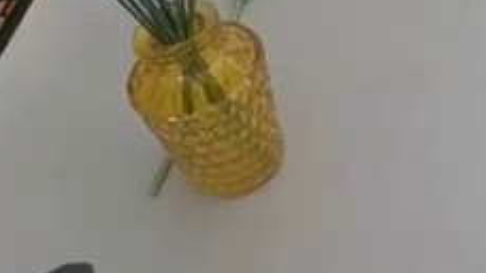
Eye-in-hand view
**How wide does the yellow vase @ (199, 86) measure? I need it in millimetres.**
65 mm

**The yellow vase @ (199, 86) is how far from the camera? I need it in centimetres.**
33.7 cm

